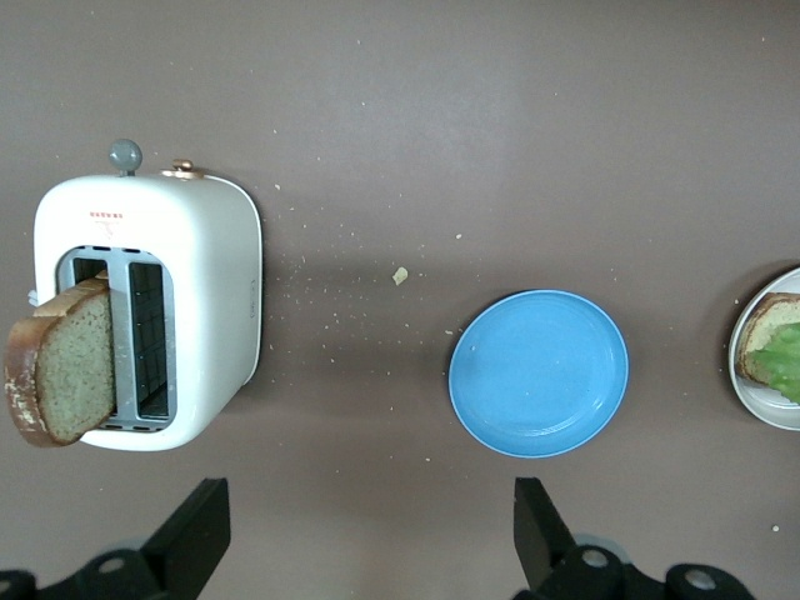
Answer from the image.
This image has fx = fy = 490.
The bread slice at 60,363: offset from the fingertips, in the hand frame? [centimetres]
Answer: left 22.3cm; up 0.9cm; forward 16.2cm
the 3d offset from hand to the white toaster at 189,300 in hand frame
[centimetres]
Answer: left 15.2cm; up 4.8cm; forward 20.4cm
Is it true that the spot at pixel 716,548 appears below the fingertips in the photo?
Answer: yes
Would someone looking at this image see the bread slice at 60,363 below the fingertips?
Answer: no
